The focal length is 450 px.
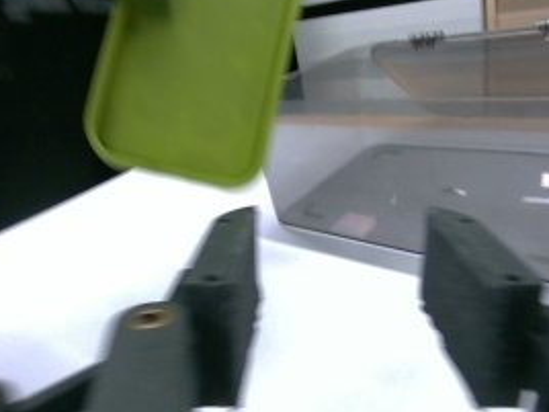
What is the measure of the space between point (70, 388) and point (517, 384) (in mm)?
73

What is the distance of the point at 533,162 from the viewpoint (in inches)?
7.61

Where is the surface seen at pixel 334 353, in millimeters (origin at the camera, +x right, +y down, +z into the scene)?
(30, 72, 215)

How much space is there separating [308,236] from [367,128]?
0.103m

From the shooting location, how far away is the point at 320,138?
0.894 ft

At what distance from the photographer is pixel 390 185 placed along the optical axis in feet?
0.833

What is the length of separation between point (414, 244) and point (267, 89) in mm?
134

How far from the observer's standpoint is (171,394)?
0.176ft

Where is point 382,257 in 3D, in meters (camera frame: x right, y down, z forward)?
(0.068, 0.032, 0.275)

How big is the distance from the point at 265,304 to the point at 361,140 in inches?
4.36

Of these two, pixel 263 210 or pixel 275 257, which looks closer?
pixel 275 257

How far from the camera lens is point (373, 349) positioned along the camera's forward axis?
0.211 metres

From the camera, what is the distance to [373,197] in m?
0.267

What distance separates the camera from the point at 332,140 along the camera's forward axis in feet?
0.873

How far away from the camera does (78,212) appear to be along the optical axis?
1.571 ft

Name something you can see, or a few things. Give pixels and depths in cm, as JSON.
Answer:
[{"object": "case", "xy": [191, 70], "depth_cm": 19.4}, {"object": "box", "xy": [484, 175], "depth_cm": 21.2}]

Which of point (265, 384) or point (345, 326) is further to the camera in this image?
point (345, 326)
